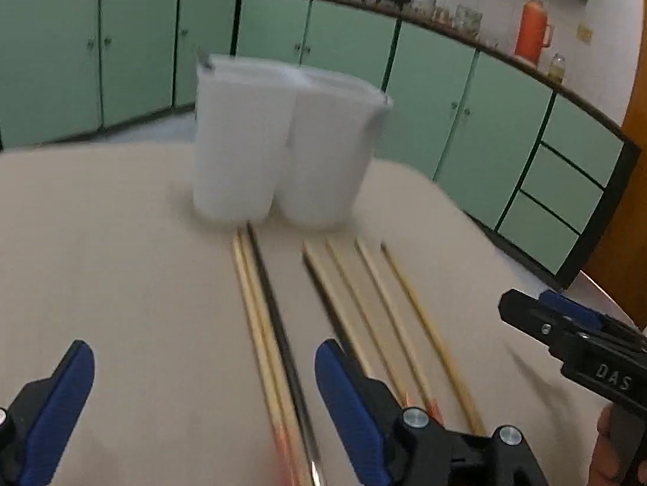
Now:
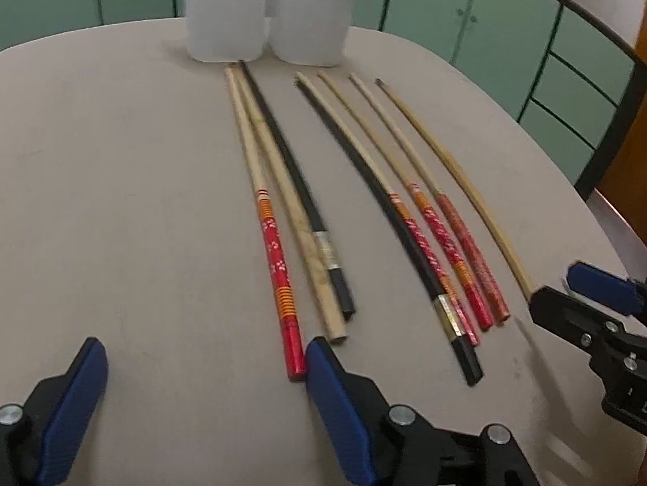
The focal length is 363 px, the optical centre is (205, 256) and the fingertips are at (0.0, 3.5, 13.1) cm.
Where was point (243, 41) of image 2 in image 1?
[251, 199]
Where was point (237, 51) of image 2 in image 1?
[245, 208]
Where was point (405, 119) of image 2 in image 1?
[407, 300]
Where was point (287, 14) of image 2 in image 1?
[301, 176]
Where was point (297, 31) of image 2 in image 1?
[308, 194]
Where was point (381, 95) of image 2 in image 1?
[385, 267]
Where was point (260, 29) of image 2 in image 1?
[271, 190]
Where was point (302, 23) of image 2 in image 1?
[315, 187]
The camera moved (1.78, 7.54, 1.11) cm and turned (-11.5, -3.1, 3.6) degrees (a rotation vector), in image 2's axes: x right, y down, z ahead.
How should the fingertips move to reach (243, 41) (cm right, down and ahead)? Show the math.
In image 1: (251, 199)
Lens distortion: too large to triangulate
Depth by eye ≈ 26.0 cm
Right of the camera ≈ 3.1 cm
Down from the camera ≈ -17.7 cm
Offset = (right, down, depth) − fingertips = (3.1, -17.7, 26.0) − (0.0, 3.5, 13.1) = (3.1, -21.2, 12.9) cm
Would closing now pinch that exact spot? no
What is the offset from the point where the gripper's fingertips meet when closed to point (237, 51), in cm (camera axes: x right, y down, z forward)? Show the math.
In image 1: (245, 208)
Lens distortion: too large to triangulate
Depth by eye ≈ 26.7 cm
Right of the camera ≈ 2.7 cm
Down from the camera ≈ -17.0 cm
Offset = (right, down, depth) − fingertips = (2.7, -17.0, 26.7) − (0.0, 3.5, 13.1) = (2.7, -20.5, 13.6) cm
Would closing now pinch that exact spot? no
